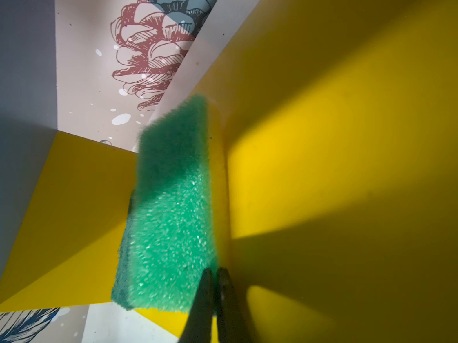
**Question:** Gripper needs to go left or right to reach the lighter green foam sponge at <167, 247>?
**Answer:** left

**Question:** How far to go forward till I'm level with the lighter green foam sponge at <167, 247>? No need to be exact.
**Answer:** 0.02 meters

